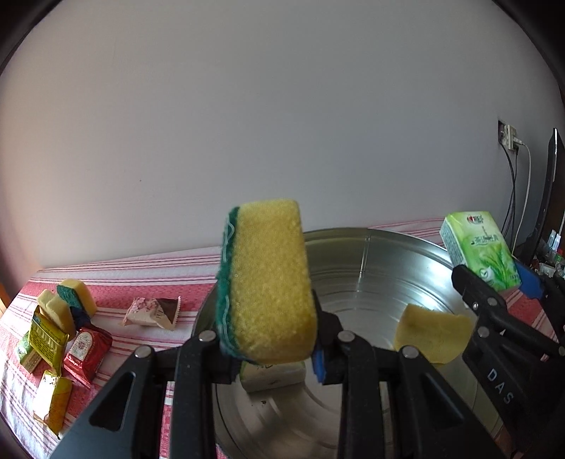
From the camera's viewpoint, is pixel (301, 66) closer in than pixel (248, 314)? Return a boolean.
False
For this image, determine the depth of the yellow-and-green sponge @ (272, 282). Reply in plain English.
From the lens, the yellow-and-green sponge @ (272, 282) is about 7.2 centimeters away.
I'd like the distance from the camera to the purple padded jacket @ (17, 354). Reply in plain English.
This image doesn't seem to have a purple padded jacket in it.
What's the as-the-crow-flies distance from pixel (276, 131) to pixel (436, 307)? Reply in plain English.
The segment joining pixel (276, 131) and pixel (436, 307) has a length of 30.9 centimeters.
